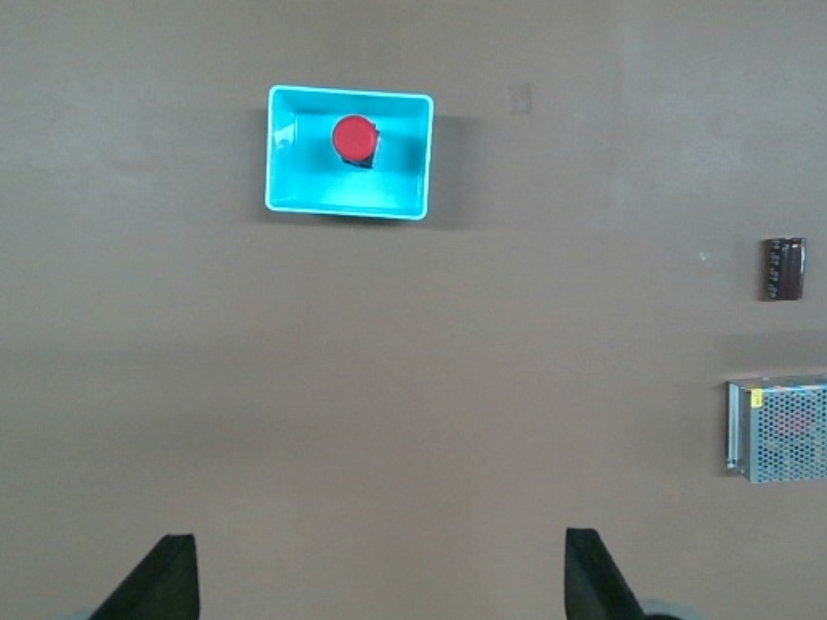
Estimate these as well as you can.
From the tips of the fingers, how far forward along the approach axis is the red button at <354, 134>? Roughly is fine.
38 cm

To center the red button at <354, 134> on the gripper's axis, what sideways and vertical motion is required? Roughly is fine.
left: 5 cm, then up: 18 cm

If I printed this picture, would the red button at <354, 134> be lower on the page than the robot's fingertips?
no

